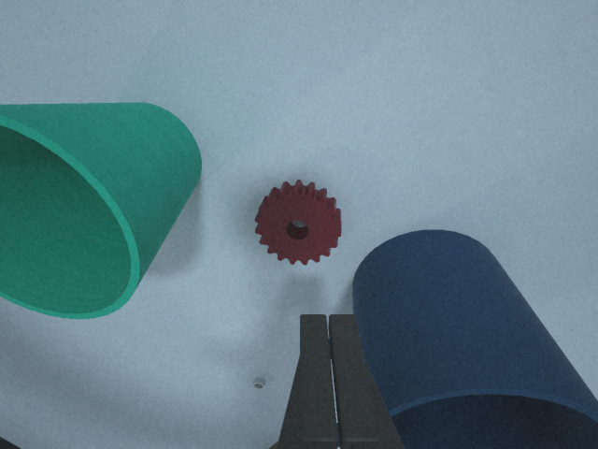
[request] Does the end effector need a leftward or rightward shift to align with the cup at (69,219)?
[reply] left
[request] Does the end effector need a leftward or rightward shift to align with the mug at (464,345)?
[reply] right
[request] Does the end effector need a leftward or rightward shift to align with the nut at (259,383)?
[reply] left
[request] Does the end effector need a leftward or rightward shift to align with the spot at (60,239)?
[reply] left
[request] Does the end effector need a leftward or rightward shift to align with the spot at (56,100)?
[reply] left
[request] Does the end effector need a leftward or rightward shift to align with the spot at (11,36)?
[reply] left
